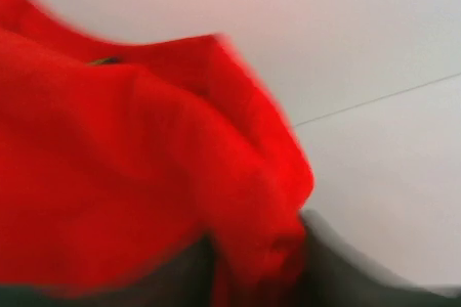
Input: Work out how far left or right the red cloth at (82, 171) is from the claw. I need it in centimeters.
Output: Left by 8.2 centimetres
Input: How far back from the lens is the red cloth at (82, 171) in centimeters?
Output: 18.4 centimetres
